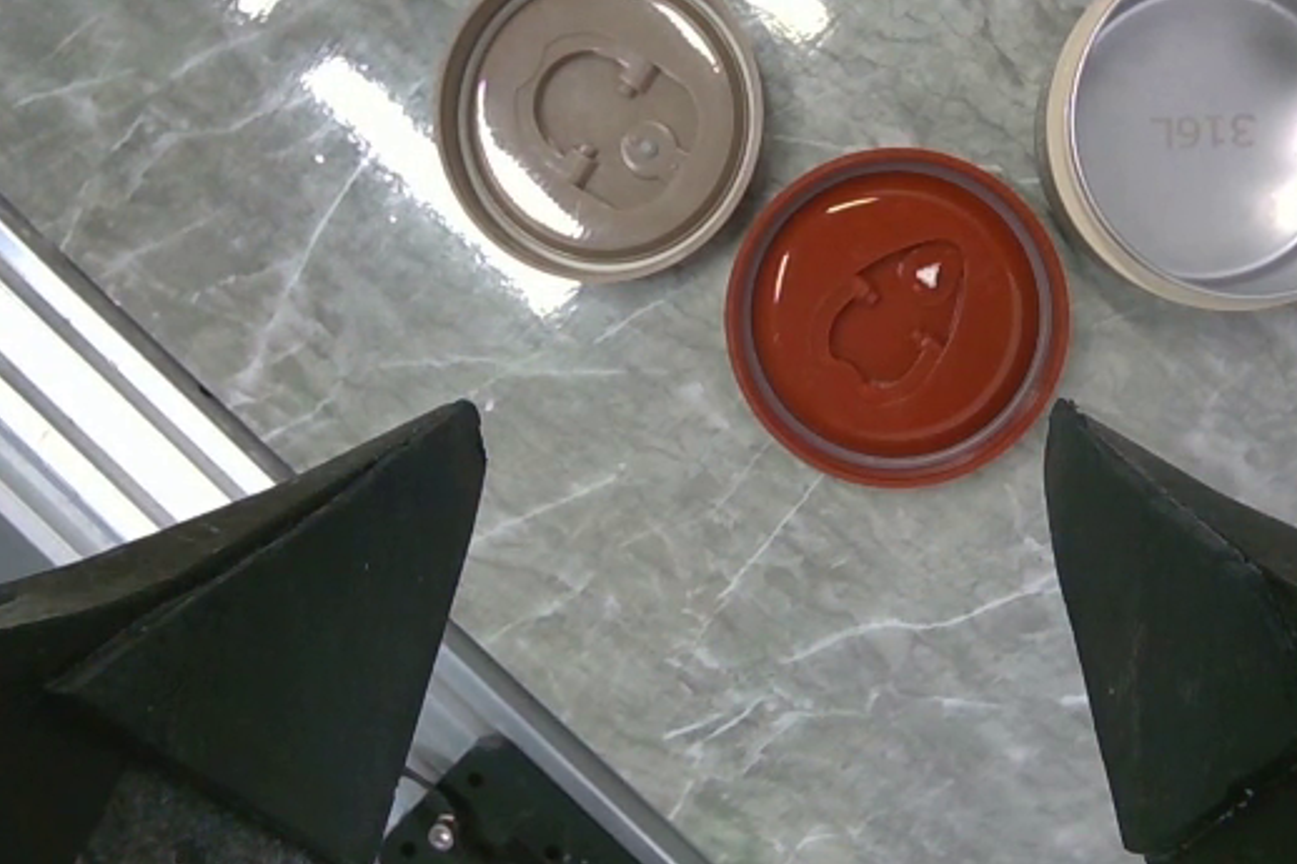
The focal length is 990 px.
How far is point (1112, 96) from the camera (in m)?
0.336
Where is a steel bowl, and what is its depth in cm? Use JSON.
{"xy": [1243, 123], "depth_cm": 33.5}
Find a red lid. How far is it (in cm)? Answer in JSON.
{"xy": [900, 289], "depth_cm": 34.9}
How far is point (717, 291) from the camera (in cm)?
36.1
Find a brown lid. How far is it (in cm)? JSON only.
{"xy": [599, 126], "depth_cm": 35.5}
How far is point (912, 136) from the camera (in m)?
0.352
